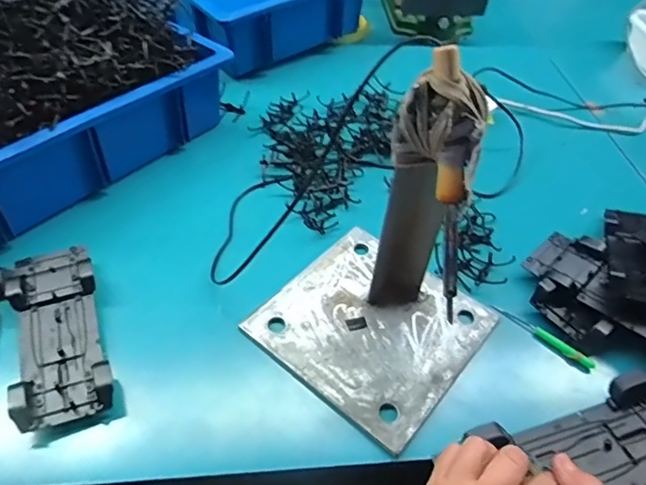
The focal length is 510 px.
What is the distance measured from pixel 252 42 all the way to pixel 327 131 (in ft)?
0.681

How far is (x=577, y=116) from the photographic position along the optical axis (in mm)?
822

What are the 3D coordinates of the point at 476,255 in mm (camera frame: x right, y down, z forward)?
(184, 16, 616)

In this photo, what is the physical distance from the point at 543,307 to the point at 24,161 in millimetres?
570

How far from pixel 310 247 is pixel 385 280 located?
112 millimetres

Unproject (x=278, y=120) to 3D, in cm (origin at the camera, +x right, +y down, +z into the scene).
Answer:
(-6.7, -18.3, 77.0)

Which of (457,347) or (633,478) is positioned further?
(457,347)

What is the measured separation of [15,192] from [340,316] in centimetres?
37.0

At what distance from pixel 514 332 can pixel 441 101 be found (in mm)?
289

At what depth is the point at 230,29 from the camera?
30.62 inches

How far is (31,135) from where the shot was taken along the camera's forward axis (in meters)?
0.545

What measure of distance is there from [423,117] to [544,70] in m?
0.666

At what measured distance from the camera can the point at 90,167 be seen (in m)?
0.609

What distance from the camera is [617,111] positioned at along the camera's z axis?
83.9cm

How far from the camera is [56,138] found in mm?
557

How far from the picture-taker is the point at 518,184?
2.562ft

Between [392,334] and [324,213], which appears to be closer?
[392,334]

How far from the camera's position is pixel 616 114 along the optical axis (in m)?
0.833

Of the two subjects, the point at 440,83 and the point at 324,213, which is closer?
the point at 440,83

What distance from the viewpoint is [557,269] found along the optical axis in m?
0.570

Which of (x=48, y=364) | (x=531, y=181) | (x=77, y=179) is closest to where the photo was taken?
(x=48, y=364)

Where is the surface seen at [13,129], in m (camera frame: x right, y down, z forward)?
(-0.325, -0.119, 0.538)

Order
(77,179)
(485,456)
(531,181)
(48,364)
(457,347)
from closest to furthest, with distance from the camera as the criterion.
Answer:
(485,456) < (48,364) < (457,347) < (77,179) < (531,181)
